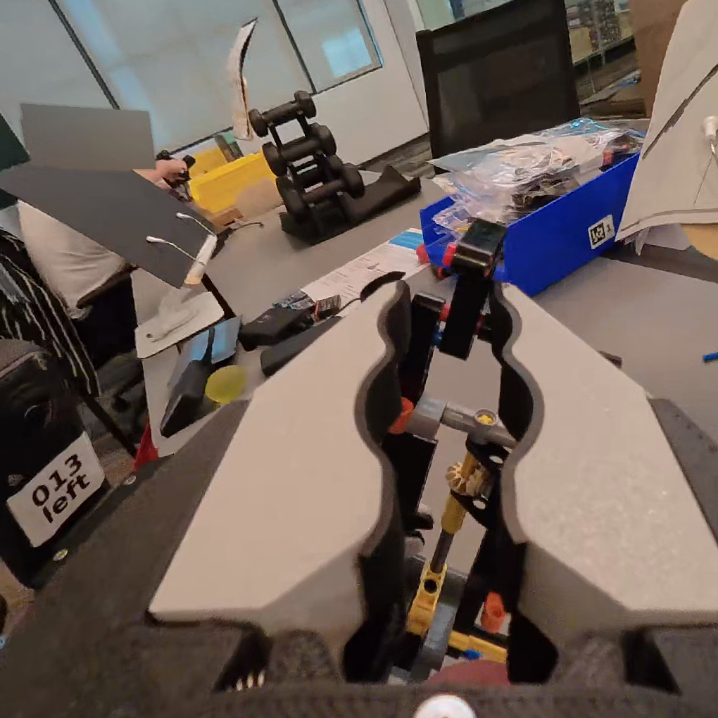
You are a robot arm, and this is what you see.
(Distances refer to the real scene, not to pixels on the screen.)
1. Kindly provide the distance between point x=257, y=52 and point x=227, y=493.
Looks like 219.1 in.
2. Estimate depth: point x=249, y=88.
About 196.5 in from the camera.
3. For my depth test, please say which of point x=626, y=509 and point x=257, y=52 is the farther object.
Point x=257, y=52 is farther.
4. Could you check if point x=624, y=162 is closer to the camera than 20 in?
no
